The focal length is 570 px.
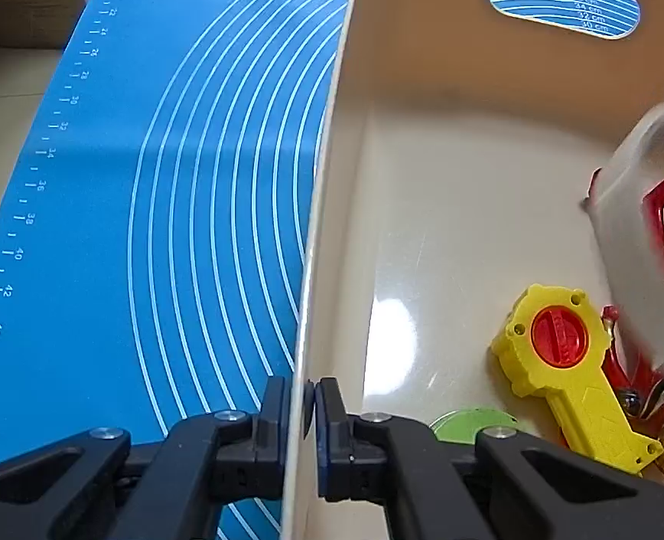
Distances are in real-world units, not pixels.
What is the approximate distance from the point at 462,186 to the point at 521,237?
3.8 cm

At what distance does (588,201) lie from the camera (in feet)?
0.911

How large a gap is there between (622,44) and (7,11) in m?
1.024

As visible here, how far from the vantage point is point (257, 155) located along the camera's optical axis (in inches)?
11.08

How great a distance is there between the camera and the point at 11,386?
22.1cm

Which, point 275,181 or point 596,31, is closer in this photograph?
point 275,181

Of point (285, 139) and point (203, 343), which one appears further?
point (285, 139)

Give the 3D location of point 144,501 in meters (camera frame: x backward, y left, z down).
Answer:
(-0.068, 0.024, 0.031)

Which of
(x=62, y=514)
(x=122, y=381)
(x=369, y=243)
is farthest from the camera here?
(x=369, y=243)

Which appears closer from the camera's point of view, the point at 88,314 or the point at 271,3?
the point at 88,314

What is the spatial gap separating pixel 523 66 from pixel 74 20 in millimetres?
878

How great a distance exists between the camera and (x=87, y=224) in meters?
0.259

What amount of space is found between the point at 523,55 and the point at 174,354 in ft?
0.735

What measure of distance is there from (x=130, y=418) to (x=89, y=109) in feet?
0.574

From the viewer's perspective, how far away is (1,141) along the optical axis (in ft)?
2.722

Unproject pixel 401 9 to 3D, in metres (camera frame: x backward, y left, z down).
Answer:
(-0.247, -0.034, -0.121)

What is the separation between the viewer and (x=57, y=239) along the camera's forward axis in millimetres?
255

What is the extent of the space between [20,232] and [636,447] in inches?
11.76

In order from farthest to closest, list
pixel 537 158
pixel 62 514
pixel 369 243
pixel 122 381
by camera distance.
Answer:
1. pixel 537 158
2. pixel 369 243
3. pixel 122 381
4. pixel 62 514

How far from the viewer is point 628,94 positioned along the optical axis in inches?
10.76

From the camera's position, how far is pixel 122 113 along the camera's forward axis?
290 millimetres

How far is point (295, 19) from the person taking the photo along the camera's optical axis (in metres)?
0.329

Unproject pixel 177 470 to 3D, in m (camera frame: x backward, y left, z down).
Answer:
(-0.077, 0.022, 0.029)
